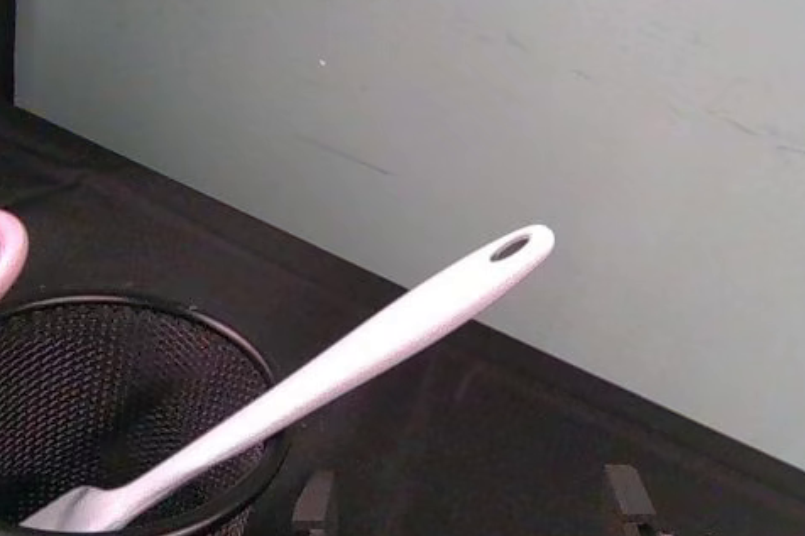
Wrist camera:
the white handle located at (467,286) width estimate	0.5 inches
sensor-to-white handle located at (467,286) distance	6.1 inches
